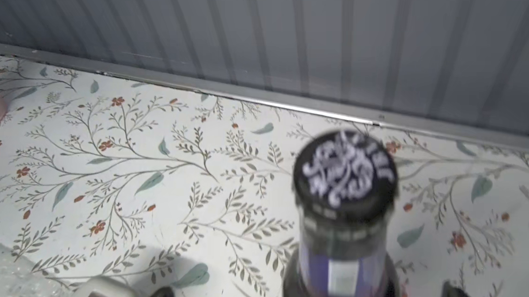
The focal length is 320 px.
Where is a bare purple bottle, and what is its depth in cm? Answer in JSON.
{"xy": [343, 174], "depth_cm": 8.1}
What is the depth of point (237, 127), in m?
0.388
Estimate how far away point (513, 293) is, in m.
0.253
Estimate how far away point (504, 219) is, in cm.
29.3
